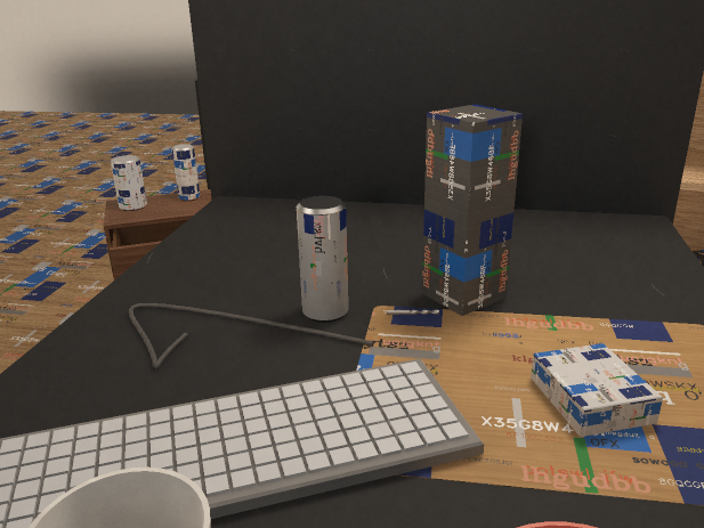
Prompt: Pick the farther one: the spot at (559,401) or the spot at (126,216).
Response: the spot at (126,216)

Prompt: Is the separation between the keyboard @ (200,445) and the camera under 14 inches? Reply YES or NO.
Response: NO

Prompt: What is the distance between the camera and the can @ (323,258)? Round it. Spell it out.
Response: twenty-seven inches

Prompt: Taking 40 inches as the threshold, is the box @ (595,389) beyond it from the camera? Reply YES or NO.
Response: NO

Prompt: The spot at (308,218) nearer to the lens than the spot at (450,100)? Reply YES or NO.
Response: YES

